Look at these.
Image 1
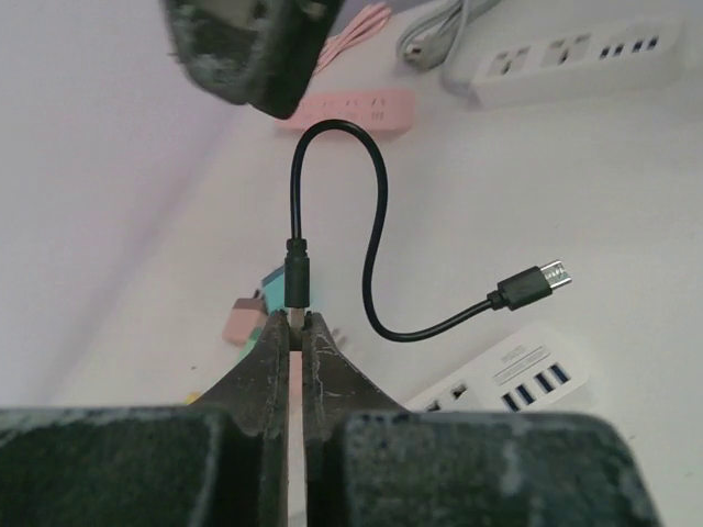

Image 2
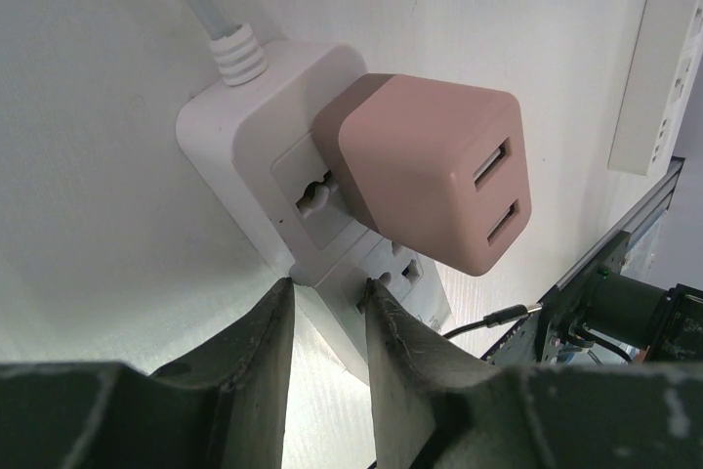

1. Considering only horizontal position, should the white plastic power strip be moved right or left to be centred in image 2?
left
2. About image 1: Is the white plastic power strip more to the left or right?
right
